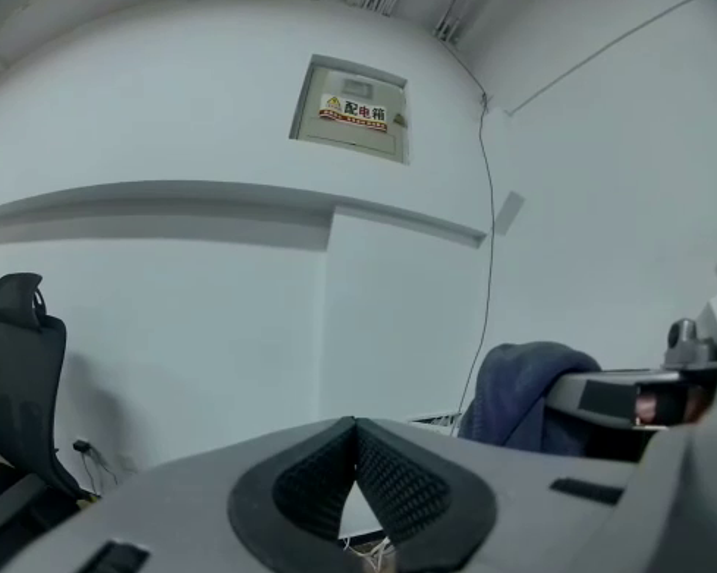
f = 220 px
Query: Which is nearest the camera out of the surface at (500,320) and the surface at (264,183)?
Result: The surface at (264,183).
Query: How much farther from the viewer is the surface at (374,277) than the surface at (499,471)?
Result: Roughly 29.4 inches.
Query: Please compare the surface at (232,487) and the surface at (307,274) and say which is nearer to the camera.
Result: The surface at (232,487).
